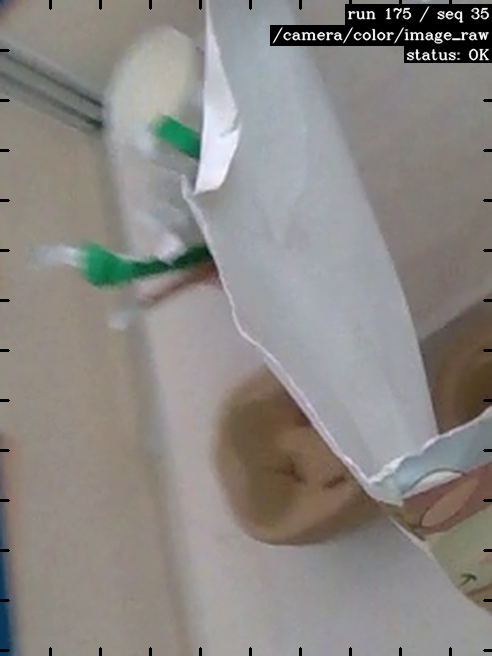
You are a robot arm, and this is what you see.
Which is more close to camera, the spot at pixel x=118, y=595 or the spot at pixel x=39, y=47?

the spot at pixel x=118, y=595

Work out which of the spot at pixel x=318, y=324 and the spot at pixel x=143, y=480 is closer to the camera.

the spot at pixel x=318, y=324

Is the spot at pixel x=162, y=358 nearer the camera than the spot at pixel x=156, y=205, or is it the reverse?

the spot at pixel x=156, y=205

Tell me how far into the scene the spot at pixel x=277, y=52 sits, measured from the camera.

143 mm

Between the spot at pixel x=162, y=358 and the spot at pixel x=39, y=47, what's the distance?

364 mm

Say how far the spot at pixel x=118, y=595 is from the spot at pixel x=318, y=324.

566 mm

